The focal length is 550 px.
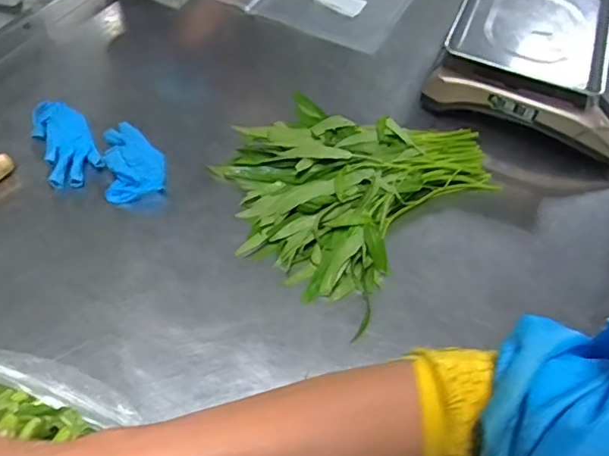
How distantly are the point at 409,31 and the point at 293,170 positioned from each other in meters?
0.456

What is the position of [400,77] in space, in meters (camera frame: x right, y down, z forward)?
(0.174, -0.271, 1.016)

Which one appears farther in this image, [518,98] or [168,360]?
[518,98]

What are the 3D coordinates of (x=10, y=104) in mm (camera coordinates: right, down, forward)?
(-472, -196, 913)

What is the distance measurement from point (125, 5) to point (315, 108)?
1.666ft

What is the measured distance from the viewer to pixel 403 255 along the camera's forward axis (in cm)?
74.6

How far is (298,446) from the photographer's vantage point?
10.41 inches

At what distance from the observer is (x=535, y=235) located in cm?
80.5

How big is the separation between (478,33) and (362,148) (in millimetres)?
297

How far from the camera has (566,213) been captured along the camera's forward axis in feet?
2.720

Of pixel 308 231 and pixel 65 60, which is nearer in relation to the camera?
pixel 308 231

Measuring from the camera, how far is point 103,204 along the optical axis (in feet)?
2.563

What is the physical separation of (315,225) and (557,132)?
429 mm

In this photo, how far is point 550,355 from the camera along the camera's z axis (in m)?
0.266

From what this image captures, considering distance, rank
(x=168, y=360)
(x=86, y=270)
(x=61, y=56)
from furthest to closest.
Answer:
1. (x=61, y=56)
2. (x=86, y=270)
3. (x=168, y=360)

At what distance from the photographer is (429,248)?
2.506ft

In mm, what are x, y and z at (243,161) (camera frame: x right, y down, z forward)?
(-90, -97, 829)

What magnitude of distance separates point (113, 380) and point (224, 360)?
127mm

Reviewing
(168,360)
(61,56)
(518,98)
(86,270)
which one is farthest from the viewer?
(61,56)

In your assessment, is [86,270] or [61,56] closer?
[86,270]

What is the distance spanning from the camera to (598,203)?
862 millimetres

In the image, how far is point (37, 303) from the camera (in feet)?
2.264

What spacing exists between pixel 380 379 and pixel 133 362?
16.97 inches
